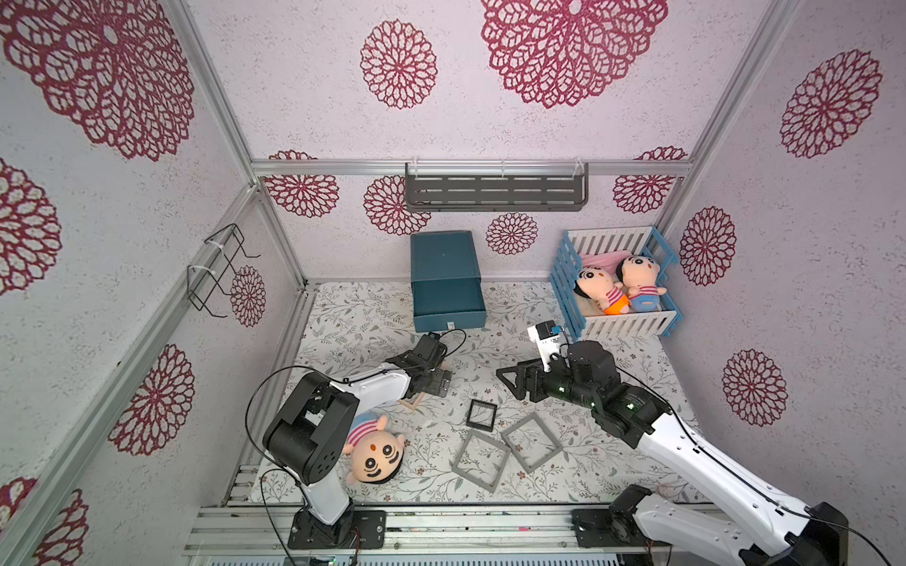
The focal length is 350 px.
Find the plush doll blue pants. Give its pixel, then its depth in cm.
(639, 273), 104.5 cm
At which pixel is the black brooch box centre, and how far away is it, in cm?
(481, 415), 93.0 cm
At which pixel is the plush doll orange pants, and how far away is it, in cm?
(595, 284), 104.9 cm
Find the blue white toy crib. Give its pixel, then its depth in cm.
(606, 281), 103.8 cm
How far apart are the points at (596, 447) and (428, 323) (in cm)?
52.0
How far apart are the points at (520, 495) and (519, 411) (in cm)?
20.4
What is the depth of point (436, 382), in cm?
86.9
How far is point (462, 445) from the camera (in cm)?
86.5
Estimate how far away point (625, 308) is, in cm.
102.9
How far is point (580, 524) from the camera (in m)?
0.755
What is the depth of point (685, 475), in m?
0.492
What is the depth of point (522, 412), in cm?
93.1
